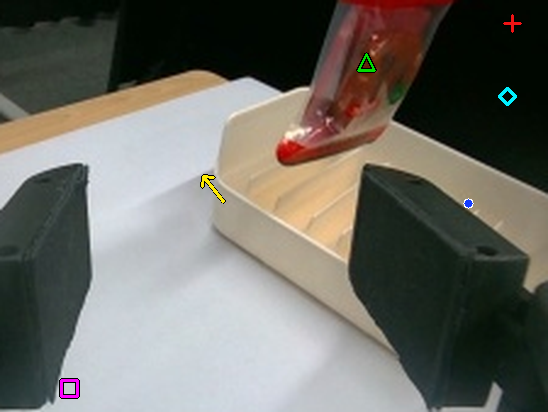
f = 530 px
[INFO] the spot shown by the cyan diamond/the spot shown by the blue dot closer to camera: The spot shown by the blue dot.
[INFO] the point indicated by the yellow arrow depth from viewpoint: 0.492 m.
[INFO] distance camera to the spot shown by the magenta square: 0.277 m.
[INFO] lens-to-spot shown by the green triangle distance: 0.283 m.
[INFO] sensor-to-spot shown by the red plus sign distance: 0.861 m.
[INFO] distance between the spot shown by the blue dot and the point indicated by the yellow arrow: 0.223 m.
